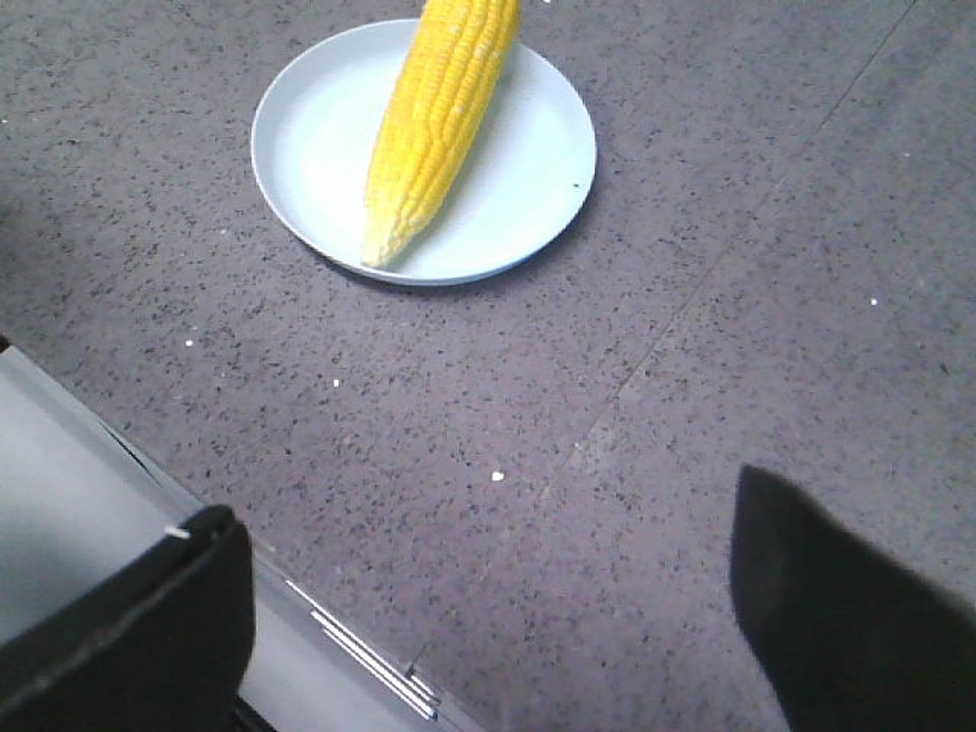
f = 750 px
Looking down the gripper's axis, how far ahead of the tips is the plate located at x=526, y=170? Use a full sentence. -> To be level with the plate located at x=526, y=170, the gripper must still advance 13.1 in.
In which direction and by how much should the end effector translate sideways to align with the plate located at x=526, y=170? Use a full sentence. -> To be in line with the plate located at x=526, y=170, the fingertips should slide 0.7 in right.
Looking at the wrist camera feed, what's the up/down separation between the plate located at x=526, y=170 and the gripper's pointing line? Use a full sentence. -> Aligning the fingers with the plate located at x=526, y=170, as seen in the wrist camera, takes a vertical move of 0.7 in up.
